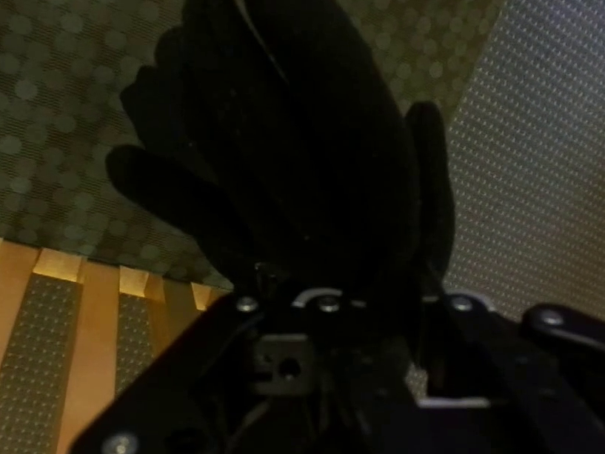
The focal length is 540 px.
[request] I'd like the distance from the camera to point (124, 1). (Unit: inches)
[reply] The depth is 15.0 in.
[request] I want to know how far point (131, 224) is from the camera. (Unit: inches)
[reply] That's 16.9 in.
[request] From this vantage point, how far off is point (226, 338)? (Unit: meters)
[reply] 0.113 m or so.
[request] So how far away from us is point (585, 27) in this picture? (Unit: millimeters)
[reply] Its depth is about 1319 mm.
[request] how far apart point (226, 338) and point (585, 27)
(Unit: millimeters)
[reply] It comes to 1479 mm.
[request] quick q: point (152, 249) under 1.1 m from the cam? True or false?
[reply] True.
